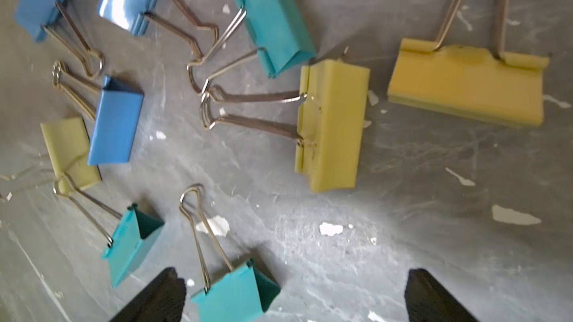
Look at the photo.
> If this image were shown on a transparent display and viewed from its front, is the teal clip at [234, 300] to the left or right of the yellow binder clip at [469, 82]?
left
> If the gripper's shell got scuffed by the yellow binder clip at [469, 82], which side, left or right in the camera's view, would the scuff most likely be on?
right
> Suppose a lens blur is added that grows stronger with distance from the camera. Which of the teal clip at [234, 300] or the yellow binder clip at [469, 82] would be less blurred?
the yellow binder clip
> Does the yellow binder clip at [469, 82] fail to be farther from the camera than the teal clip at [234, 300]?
yes
